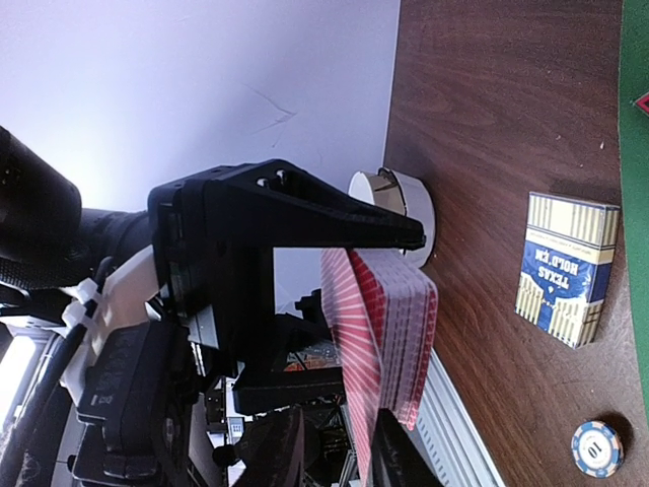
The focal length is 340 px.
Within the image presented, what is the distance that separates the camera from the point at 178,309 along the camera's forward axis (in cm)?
12.8

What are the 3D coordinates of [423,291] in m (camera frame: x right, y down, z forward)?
(0.027, 0.014, 0.095)

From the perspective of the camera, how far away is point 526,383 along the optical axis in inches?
9.24

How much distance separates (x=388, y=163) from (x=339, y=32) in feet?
0.731

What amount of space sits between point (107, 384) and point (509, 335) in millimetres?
289

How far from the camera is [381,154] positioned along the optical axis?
58.6 cm

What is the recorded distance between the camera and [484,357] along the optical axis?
296 millimetres

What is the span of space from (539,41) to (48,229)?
0.325m

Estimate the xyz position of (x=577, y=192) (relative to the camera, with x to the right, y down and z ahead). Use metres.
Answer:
(0.165, -0.032, 0.186)

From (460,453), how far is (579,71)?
0.384m

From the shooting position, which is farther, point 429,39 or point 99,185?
point 99,185

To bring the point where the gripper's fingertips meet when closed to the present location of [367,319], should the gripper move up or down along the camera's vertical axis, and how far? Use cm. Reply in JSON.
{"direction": "up", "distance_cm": 2.9}

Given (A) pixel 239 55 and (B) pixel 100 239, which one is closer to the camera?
(B) pixel 100 239

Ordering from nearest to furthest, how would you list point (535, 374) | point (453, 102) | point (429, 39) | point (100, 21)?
1. point (535, 374)
2. point (453, 102)
3. point (429, 39)
4. point (100, 21)

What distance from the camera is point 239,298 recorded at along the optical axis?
0.151 metres

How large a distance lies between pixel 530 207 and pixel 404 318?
17.0 cm

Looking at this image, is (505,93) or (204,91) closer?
(505,93)

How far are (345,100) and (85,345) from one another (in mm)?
526

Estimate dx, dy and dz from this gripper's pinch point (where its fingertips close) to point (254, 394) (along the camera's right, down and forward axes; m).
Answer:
(-0.035, 0.013, 0.047)

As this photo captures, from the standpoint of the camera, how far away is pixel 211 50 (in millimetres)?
452

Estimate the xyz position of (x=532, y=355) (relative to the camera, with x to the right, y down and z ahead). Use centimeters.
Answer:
(16.2, 9.1, 23.1)

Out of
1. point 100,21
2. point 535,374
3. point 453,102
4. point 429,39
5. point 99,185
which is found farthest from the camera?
point 99,185

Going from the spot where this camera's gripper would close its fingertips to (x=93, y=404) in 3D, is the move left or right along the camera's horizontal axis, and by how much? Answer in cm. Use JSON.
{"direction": "left", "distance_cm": 5.6}

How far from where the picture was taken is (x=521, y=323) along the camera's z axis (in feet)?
0.811

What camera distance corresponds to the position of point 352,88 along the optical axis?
0.516m

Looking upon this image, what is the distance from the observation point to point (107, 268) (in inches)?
4.17

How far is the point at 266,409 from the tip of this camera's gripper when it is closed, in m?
0.064
